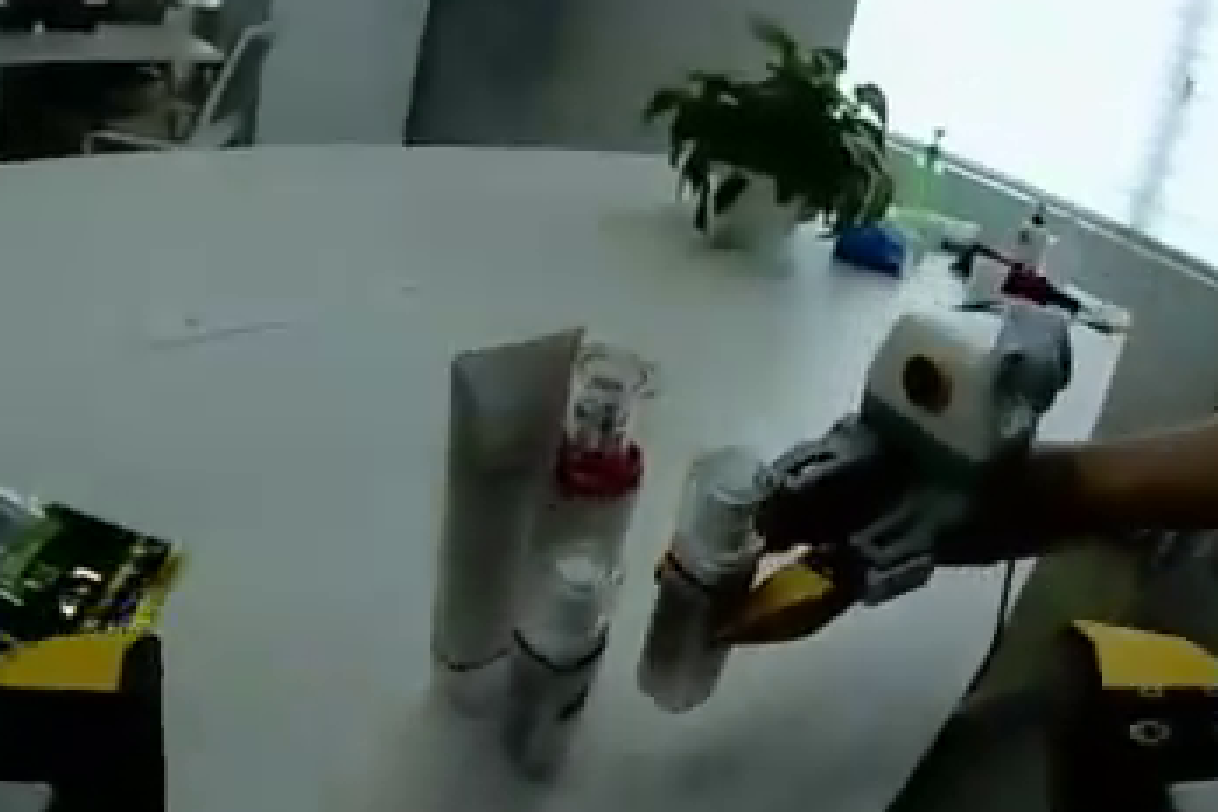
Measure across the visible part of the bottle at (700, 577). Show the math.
Actual size ≈ 3.2 cm
Endpoints: (659, 564), (743, 591)
Apparent size = √((743 - 659)² + (591 - 564)²) = 88 px
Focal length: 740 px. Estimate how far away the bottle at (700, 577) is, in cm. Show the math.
Depth = focal length × actual size / apparent size = 740 × 3.2 / 88 = 26.9 cm
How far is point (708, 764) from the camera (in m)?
0.298
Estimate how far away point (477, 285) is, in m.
0.780
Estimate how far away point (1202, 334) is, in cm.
180.1
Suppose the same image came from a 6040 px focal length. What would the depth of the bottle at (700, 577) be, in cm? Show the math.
Depth = focal length × actual size / apparent size = 6040 × 3.2 / 88 = 219.6 cm
